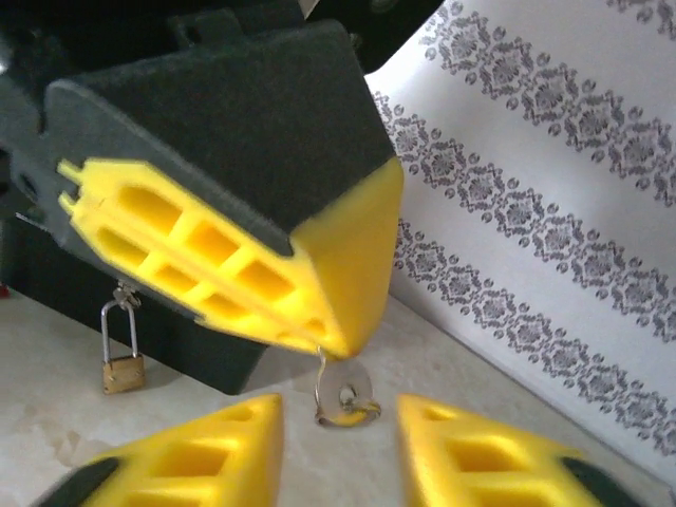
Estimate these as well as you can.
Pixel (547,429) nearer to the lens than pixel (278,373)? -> Nope.
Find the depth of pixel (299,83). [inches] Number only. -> 2.8
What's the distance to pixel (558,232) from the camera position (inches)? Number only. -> 21.2
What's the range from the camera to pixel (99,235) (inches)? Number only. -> 2.9
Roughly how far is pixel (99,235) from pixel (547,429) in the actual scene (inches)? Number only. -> 24.9
